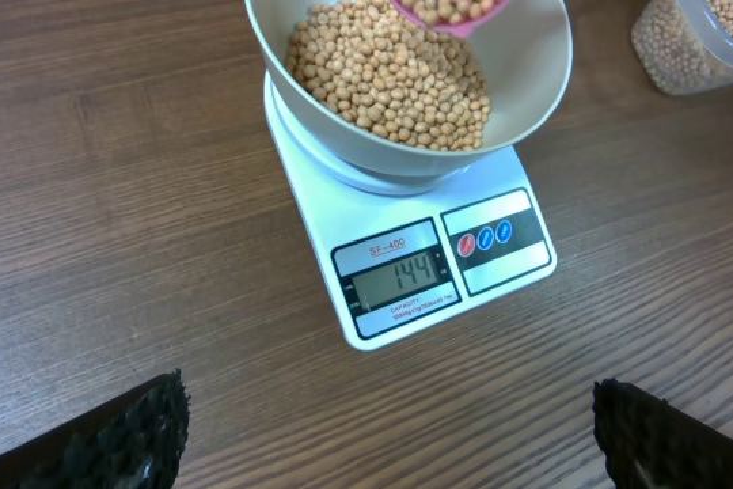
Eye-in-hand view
Q1. Gripper-to-pink scoop @ (462,29) alignment offset, please.
A1. 0.030 m to the right; 0.073 m up.

Q2. Measure the sideways offset of the white bowl @ (523,42) from the jaws.
A2. 0.073 m to the right.

Q3. In this image, how far are the gripper's fingertips from the white scale @ (422,256)?
A3. 0.175 m.

Q4. how far in front of the tool tip is the pink scoop @ (462,29), along the approach
A4. 0.170 m.

Q5. I'd like the distance from the camera to the white bowl @ (523,42).
A5. 0.261 m.

